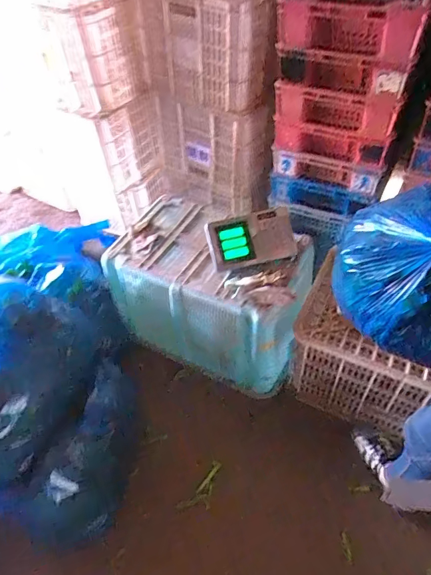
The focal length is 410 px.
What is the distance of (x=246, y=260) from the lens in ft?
3.983

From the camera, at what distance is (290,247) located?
126.5 cm

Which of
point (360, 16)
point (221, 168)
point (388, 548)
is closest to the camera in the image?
point (360, 16)

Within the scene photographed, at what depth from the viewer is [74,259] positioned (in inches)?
53.92

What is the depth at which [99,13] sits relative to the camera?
1.147 m

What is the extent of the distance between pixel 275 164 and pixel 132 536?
3.915ft

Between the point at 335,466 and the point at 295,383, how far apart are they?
262 mm

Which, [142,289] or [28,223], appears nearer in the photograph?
[142,289]

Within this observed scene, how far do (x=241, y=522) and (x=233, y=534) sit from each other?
1.44 inches

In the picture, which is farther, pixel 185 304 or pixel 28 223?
pixel 28 223

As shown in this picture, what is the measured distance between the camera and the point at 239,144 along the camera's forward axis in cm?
144.9

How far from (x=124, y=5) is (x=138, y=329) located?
100.6 cm

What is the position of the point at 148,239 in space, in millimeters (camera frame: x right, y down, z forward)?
(-215, -155, 1324)

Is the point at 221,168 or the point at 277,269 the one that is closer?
the point at 277,269

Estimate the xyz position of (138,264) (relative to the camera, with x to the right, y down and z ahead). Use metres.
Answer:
(-0.238, -0.070, 1.260)

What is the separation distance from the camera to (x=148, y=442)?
1.249 m

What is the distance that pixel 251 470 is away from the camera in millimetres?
1248

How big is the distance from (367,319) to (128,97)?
3.679ft

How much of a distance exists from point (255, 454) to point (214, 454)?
127mm

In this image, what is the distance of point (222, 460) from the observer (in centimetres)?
127.1

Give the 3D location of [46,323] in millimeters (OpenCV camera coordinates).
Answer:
(-432, 93, 1050)

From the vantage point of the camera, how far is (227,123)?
1.328 meters

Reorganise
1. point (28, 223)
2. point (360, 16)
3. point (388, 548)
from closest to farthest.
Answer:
point (360, 16)
point (388, 548)
point (28, 223)
